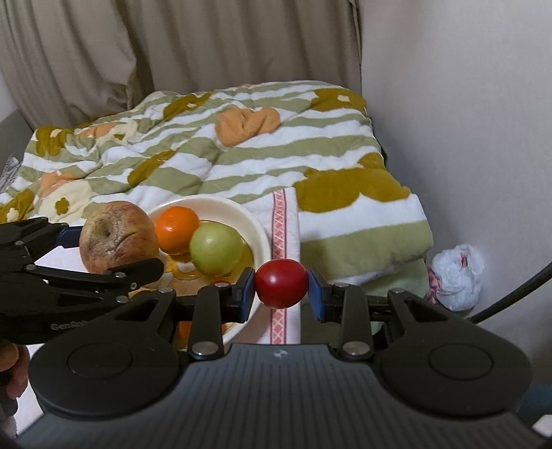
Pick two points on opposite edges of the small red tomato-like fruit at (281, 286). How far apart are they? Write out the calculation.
True size ≈ 2.7 cm
Opposite edges: (281, 258), (281, 308)
Apparent size = 308 - 258 = 50 px
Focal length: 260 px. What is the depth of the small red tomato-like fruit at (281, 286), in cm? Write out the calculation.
Distance from the camera = focal length * true size / apparent size = 260 * 2.7 / 50 = 14.0 cm
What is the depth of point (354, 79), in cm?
111.9
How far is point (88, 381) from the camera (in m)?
0.035
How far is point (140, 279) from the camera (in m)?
0.152
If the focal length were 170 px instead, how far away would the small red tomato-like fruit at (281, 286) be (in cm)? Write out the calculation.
Distance from the camera = focal length * true size / apparent size = 170 * 2.7 / 50 = 9.2 cm
